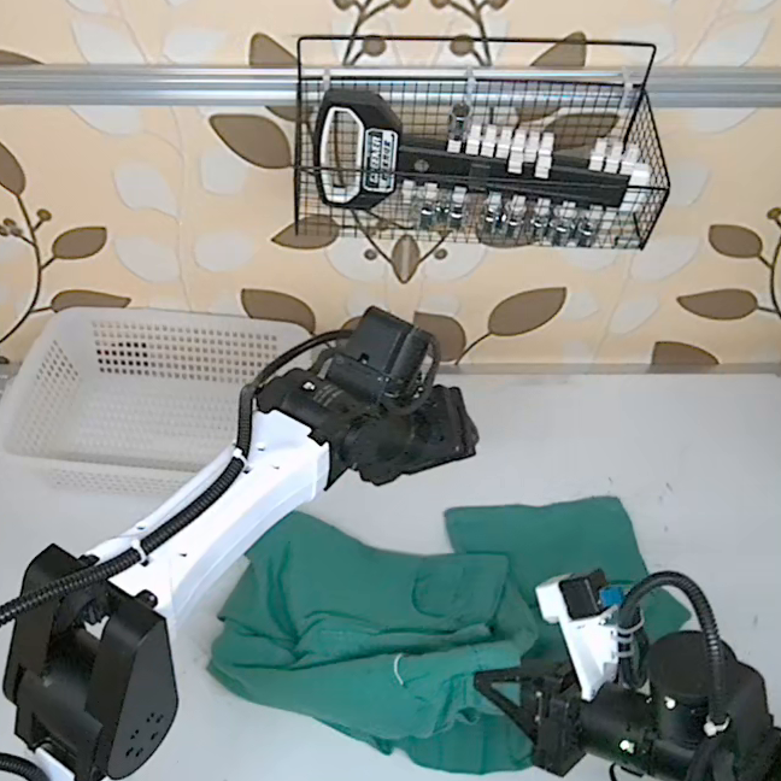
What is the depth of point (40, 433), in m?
1.10
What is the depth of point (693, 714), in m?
0.58
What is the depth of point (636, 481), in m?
1.11
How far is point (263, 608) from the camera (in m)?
0.91
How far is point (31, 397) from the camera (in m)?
1.09
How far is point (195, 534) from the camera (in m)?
0.55
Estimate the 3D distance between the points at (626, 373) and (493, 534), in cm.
35.2
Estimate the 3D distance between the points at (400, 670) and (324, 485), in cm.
21.4
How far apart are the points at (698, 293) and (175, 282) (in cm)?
68.4
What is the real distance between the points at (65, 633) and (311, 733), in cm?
41.6
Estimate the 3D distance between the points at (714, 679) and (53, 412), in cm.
86.1
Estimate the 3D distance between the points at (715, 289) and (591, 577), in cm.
66.2
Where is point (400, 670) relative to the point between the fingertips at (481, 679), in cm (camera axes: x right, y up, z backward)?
-6.8, 0.6, -0.6
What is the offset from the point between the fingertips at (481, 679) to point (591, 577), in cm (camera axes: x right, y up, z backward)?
6.9, 9.7, 8.8
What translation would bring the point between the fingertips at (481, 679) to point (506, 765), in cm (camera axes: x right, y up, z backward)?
4.2, -11.3, -11.5
